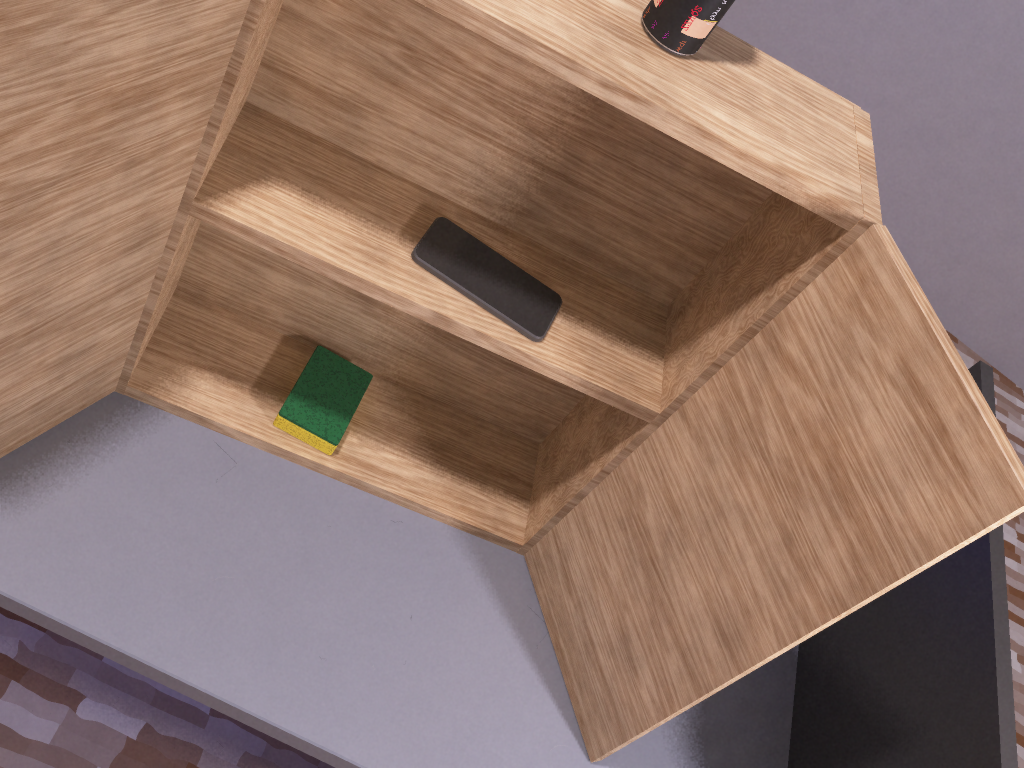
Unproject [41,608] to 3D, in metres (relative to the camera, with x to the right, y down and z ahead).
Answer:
(-0.433, 0.207, 1.010)

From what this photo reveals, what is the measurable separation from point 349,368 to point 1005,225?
281.6 cm

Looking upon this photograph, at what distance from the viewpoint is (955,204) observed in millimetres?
3465

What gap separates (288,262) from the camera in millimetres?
1199

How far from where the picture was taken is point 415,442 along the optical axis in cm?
128.9

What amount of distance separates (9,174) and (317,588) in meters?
0.565

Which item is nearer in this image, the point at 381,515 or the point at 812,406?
the point at 812,406

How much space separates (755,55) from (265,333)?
25.36 inches

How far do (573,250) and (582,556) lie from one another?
1.083 feet

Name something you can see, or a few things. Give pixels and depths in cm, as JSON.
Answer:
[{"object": "sponge", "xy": [323, 400], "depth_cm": 122.7}]

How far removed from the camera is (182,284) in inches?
49.21

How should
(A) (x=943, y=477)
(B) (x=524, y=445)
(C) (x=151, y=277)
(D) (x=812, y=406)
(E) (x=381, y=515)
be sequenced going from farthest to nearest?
(B) (x=524, y=445), (E) (x=381, y=515), (C) (x=151, y=277), (D) (x=812, y=406), (A) (x=943, y=477)

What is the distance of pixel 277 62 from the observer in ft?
3.305

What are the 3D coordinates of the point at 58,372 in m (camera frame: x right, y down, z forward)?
(-0.422, -0.011, 1.021)

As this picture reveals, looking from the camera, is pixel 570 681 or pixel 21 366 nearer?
pixel 21 366

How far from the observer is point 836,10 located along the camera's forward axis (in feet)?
10.731

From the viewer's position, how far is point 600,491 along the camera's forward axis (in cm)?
116.1

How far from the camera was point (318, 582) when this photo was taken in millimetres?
1152
